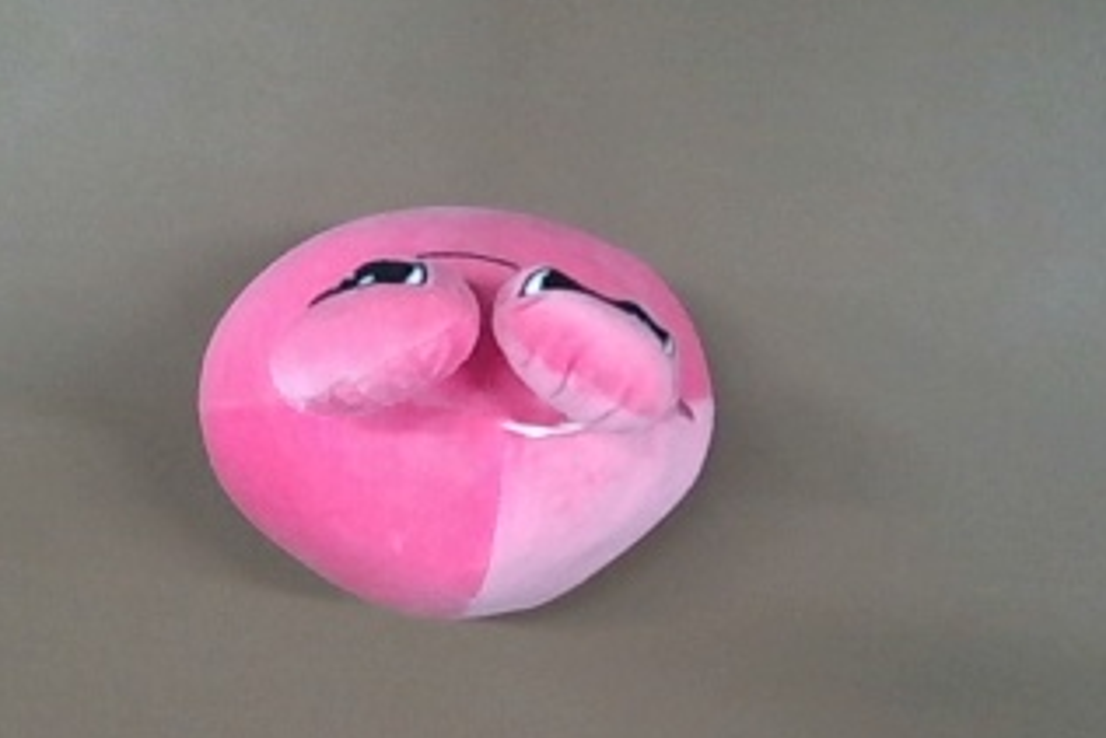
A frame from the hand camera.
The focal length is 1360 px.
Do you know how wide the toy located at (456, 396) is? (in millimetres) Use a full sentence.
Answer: The true width of the toy located at (456, 396) is 178 mm.
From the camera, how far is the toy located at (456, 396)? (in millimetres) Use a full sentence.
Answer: From the look of it, the toy located at (456, 396) is 418 mm from the camera.
